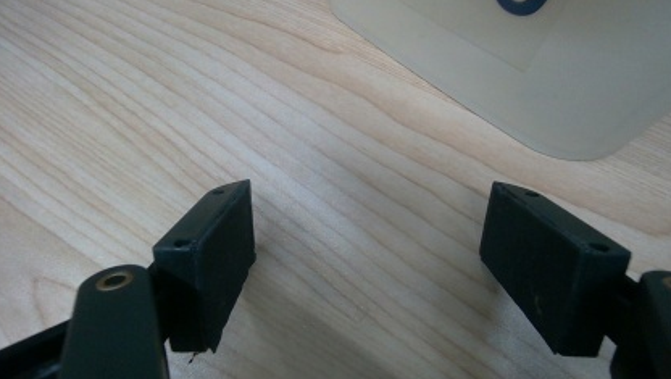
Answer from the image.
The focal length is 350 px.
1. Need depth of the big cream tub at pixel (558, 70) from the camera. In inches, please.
That's 4.3 in.
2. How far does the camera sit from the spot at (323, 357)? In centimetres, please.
Roughly 9.6 cm from the viewpoint.
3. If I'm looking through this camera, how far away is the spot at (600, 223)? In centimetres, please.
Around 11.6 cm.
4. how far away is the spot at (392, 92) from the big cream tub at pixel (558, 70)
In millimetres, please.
Roughly 57 mm.
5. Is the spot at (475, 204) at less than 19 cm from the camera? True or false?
true
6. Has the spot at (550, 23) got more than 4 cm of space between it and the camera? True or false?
true
